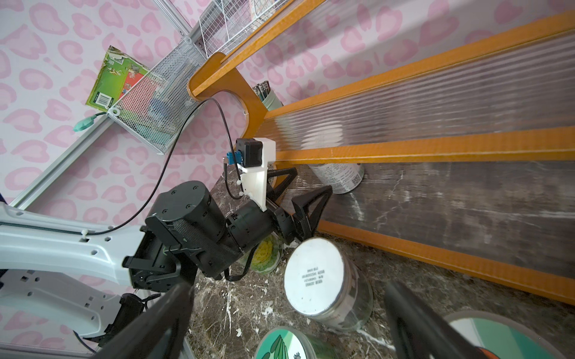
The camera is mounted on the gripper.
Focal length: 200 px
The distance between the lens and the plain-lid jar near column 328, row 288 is 9 in.
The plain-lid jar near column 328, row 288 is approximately 3 in in width.
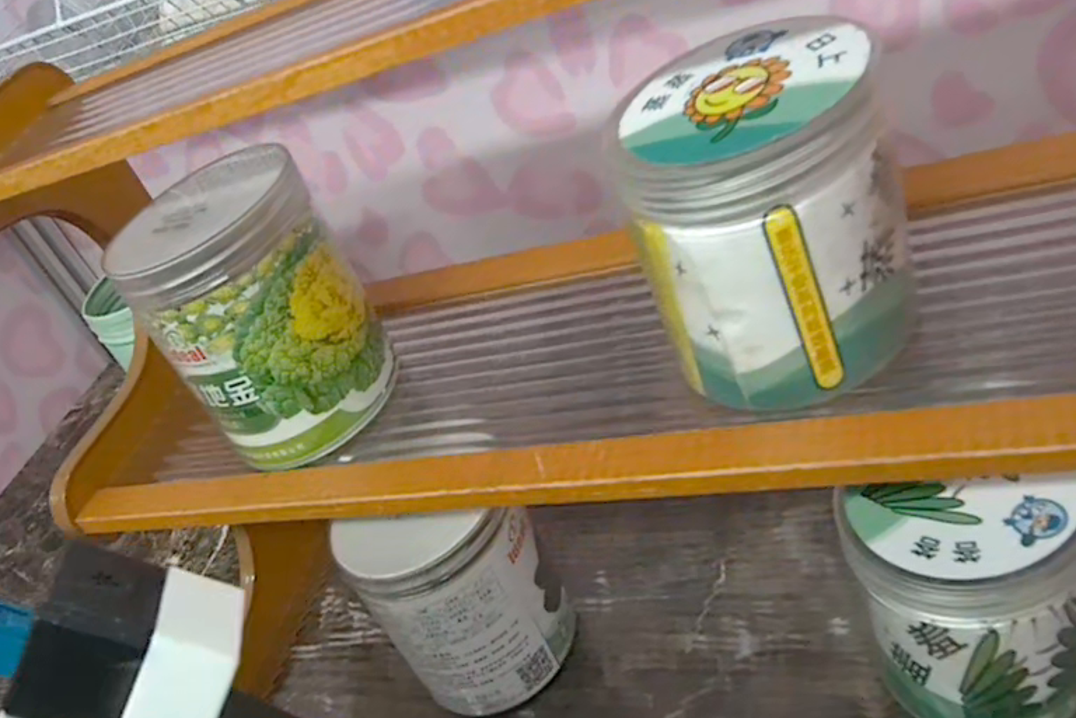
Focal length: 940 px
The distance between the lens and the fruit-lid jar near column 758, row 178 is 10 in.
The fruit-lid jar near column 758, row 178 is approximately 3 in in width.
